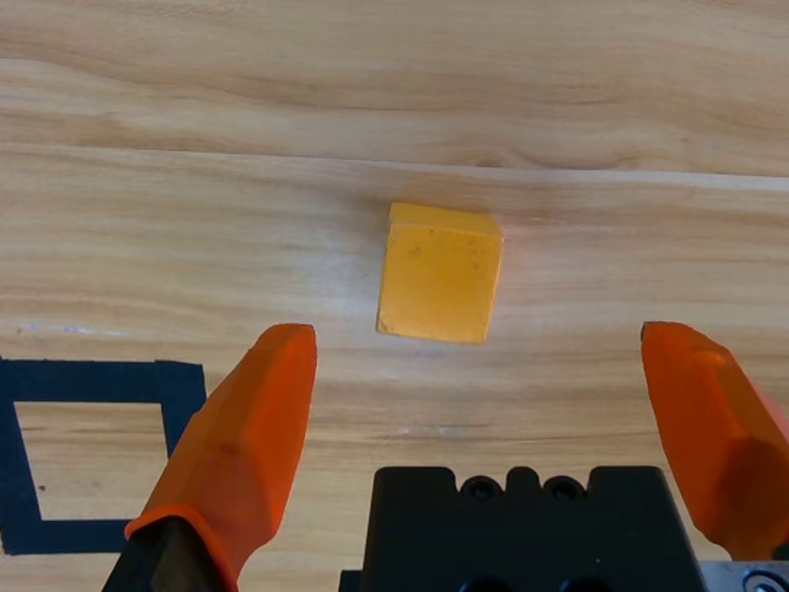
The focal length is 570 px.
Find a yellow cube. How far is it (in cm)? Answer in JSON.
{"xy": [440, 272], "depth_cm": 19.3}
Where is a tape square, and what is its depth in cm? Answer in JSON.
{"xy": [9, 453], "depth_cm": 25.1}
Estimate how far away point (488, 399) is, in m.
0.253
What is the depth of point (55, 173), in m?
0.212
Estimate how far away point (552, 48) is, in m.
0.206
